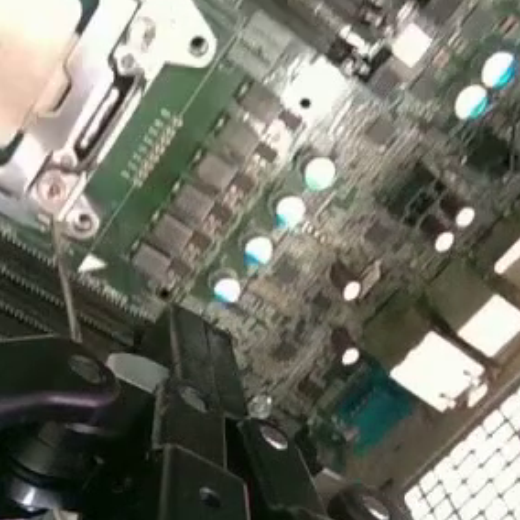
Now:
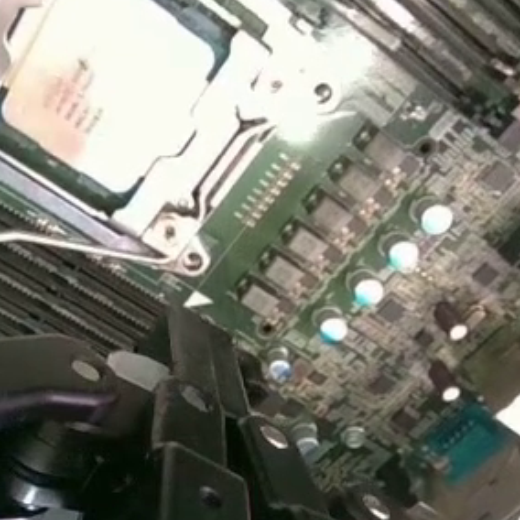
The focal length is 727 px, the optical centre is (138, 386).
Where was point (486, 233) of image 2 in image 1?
[373, 190]
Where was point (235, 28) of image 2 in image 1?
out of view
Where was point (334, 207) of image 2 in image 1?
[219, 164]
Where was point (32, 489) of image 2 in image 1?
moved
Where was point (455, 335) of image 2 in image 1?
[348, 294]
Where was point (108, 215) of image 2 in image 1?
out of view
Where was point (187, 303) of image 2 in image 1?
[81, 267]
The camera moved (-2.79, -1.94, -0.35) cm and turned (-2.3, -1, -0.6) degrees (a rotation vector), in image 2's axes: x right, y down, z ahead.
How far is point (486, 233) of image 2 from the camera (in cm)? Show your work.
Same point in image 1: (373, 190)
Lens distortion: small
With the camera's turn undone = (373, 190) rotated by (2.3, 1, 0.6) degrees = (392, 160)
Disparity in x = 392 - 486 = -94 px
Pixels from centre = 392 - 138 = 254 px
Depth = (focal length · move right - pixels from centre · move ahead) / disparity = (727 · (-2.79) - 254 · (-0.35)) / (-94) = (-2028.33 - (-88.9)) / (-94) = -1939.43 / (-94) = 20.6 cm
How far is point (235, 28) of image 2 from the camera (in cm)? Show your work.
Same point in image 1: out of view, so can't triangulate
Depth ≈ 17.5 cm
